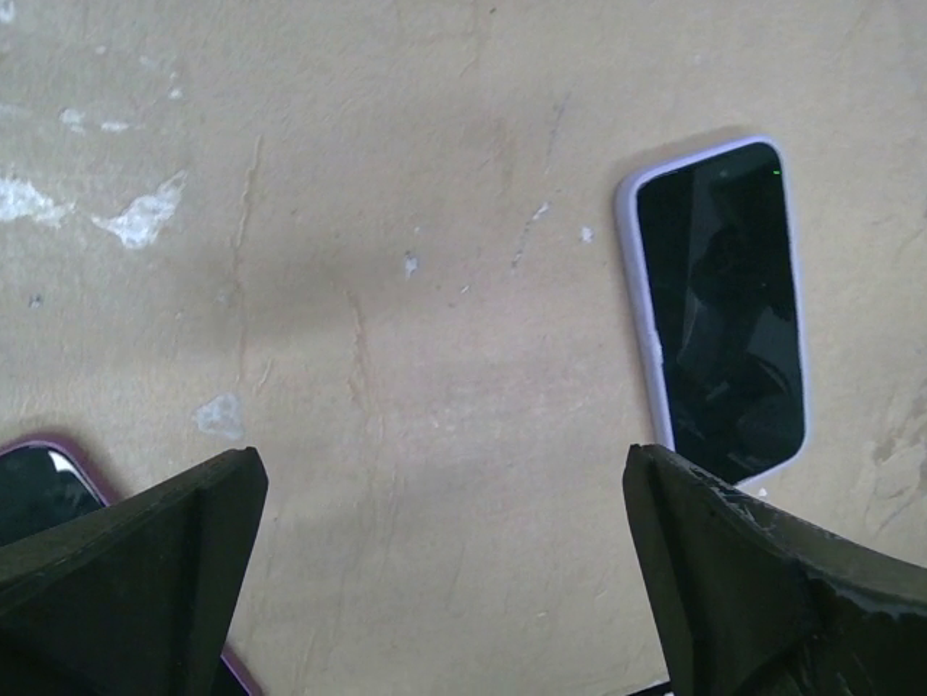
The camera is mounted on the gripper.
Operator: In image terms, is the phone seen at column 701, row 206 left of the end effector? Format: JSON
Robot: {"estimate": false}
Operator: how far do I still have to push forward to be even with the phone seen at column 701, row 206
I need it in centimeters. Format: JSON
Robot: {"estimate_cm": 12.4}
